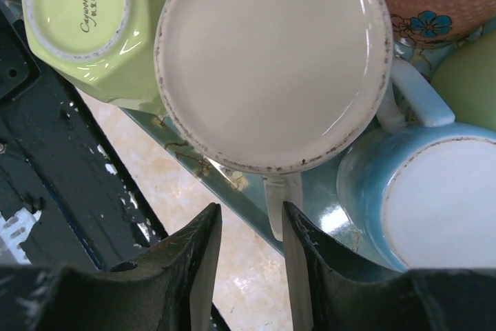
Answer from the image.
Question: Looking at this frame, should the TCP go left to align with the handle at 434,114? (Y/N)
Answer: N.

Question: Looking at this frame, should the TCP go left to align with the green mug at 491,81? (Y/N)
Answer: N.

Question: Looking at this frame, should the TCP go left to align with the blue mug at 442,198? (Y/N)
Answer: N.

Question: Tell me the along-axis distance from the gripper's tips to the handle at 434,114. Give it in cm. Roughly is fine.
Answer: 3

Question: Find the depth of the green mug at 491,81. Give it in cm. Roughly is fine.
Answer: 15

